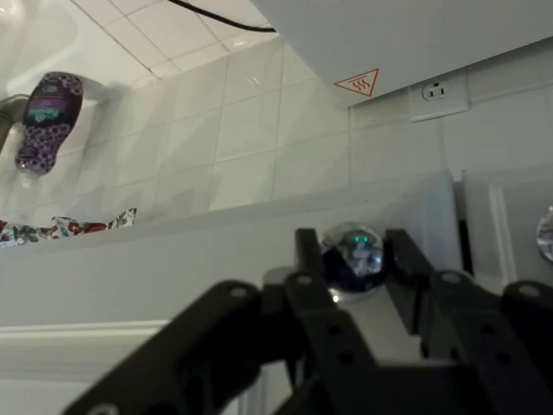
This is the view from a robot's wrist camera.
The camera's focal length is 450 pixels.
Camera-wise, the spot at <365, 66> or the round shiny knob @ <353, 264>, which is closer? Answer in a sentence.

Depth-wise, of the spot at <365, 66> and the round shiny knob @ <353, 264>, the nearer is the round shiny knob @ <353, 264>.

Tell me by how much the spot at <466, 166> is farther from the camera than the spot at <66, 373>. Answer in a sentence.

Behind the spot at <66, 373>, at a greater camera distance, sits the spot at <466, 166>, by 28.5 centimetres.

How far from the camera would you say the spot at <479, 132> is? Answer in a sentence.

In camera coordinates, the spot at <479, 132> has a depth of 53.2 centimetres.

